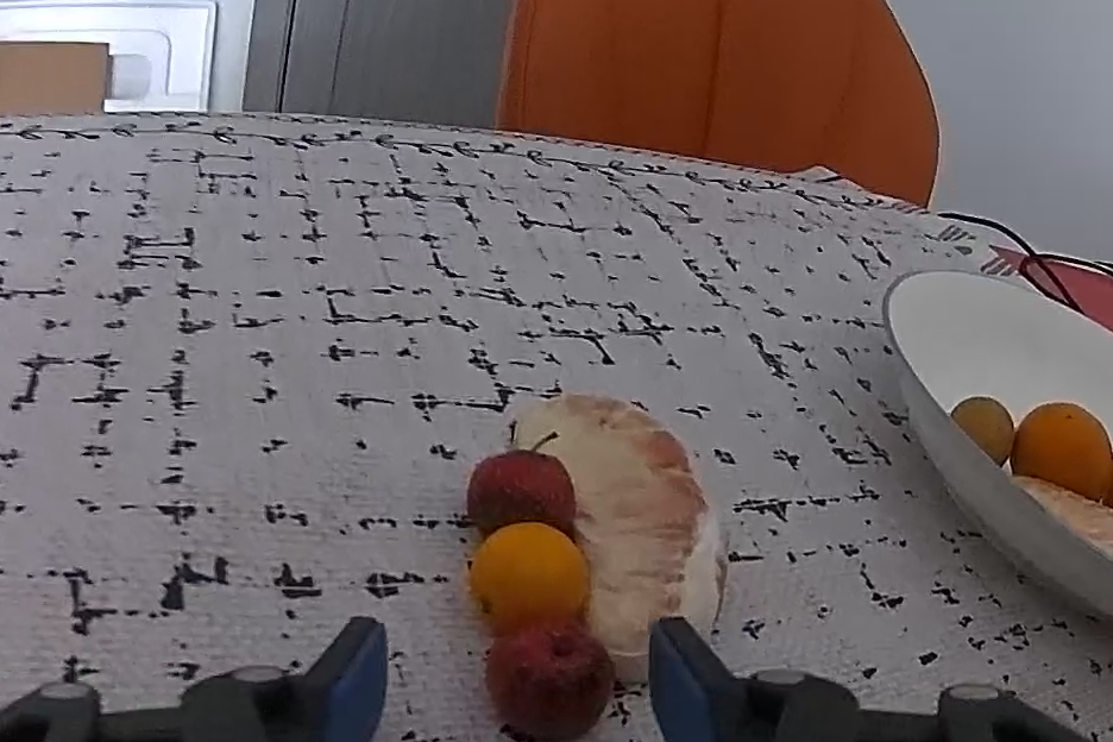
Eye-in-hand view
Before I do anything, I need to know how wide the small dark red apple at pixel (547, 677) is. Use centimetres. Roughly 2.5 cm.
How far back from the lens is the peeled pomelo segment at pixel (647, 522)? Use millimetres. Roughly 210 mm.
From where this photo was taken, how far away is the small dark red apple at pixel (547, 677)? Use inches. Roughly 6.5 in.
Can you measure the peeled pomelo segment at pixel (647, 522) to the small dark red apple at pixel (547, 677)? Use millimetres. Roughly 57 mm.
